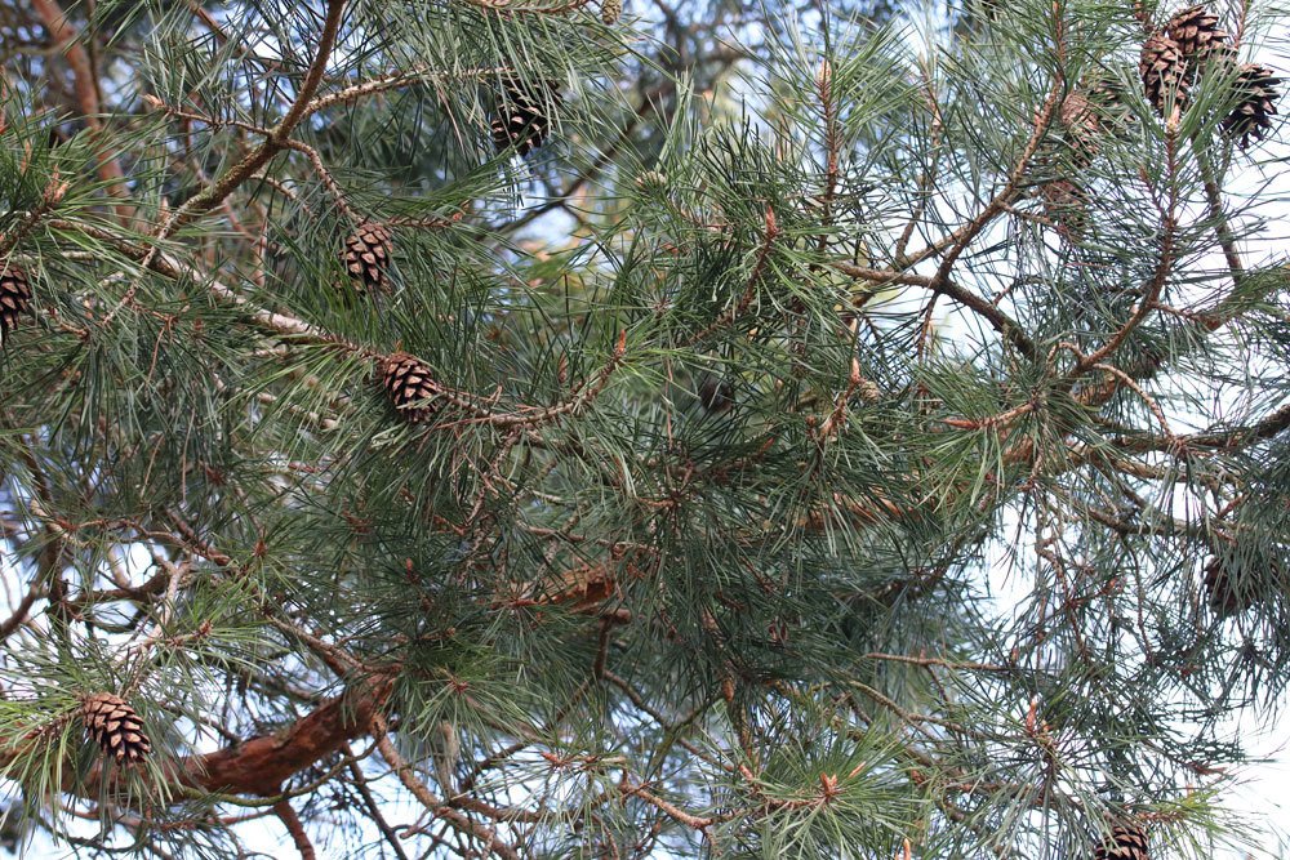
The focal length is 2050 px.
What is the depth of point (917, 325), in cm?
131.1
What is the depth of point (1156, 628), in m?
1.38
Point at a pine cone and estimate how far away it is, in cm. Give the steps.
Pixel: (1253, 105)
Edges: (1241, 147), (1263, 66)
Span in pixels = sqrt((1263 - 1241)^2 + (147 - 66)^2) = 84 px
Actual span: about 5.0 cm
Depth = focal length * actual span / span in pixels = 2050 * 5.0 / 84 = 122.0 cm
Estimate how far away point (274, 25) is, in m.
1.23
